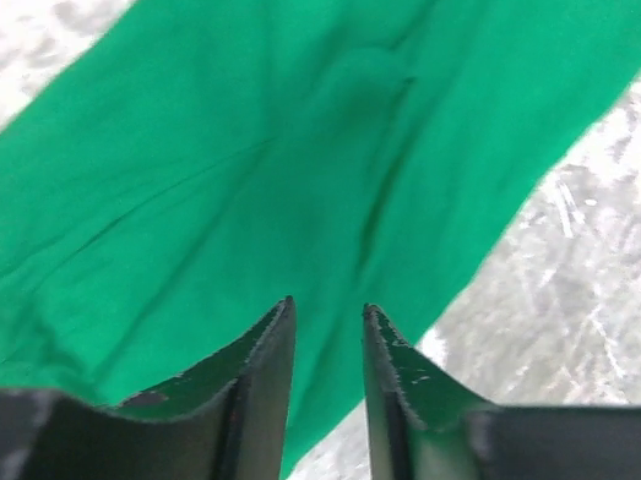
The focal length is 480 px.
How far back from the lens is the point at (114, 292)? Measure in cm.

Roughly 22.8 centimeters.

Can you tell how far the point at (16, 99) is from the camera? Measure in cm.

21.4 centimeters or so.

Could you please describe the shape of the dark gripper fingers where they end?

They taper to narrow, pointed tips.

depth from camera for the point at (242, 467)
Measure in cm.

I'd estimate 7.7 centimeters.

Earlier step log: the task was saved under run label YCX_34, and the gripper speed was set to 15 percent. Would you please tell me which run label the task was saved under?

The task was saved under run label YCX_34.

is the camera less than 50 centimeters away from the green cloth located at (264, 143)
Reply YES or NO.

YES.

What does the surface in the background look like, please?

A mottled grey and white surface

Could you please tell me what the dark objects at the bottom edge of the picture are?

They are the two fingers of the gripper.

